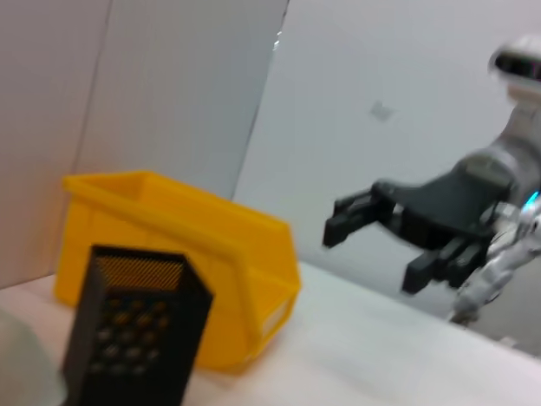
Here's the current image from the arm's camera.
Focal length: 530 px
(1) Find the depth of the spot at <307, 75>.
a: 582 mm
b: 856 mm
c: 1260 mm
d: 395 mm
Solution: b: 856 mm
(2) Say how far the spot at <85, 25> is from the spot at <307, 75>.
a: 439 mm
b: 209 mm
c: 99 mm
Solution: a: 439 mm
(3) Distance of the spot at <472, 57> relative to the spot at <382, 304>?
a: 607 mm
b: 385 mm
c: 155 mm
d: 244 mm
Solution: b: 385 mm
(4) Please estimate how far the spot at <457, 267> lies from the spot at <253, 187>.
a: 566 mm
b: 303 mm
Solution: a: 566 mm
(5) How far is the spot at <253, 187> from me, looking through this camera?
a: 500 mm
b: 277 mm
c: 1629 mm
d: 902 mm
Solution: d: 902 mm
